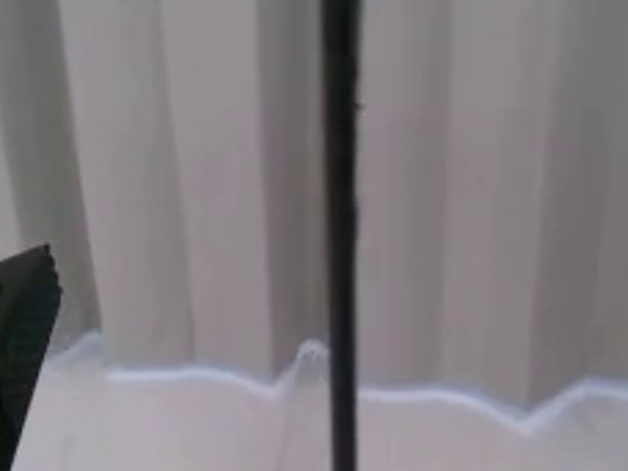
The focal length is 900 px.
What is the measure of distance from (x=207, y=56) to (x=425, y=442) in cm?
61.4

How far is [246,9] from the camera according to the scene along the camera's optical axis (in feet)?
3.831

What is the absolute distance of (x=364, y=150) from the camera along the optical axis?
124.6 cm

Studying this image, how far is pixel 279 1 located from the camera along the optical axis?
1182 millimetres

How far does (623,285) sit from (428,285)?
28.9 cm

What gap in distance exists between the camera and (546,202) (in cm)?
120.8

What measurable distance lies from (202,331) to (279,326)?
12.3 cm

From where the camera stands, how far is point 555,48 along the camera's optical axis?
1.139 metres

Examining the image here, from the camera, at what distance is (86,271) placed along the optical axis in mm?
1406

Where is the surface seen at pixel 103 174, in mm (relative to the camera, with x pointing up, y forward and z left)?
(85, 1297, 301)

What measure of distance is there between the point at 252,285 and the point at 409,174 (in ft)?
0.930

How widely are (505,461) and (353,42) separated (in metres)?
0.761

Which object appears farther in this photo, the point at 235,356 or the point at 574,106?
the point at 235,356

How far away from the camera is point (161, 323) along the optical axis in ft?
4.555

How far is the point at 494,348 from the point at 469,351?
43 millimetres

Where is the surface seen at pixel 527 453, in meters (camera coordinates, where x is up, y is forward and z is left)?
(-0.308, 1.230, -0.302)

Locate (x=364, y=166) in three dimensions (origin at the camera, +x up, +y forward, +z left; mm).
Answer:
(93, 1253, -73)

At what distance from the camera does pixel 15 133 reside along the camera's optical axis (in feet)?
4.177

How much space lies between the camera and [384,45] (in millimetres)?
1185
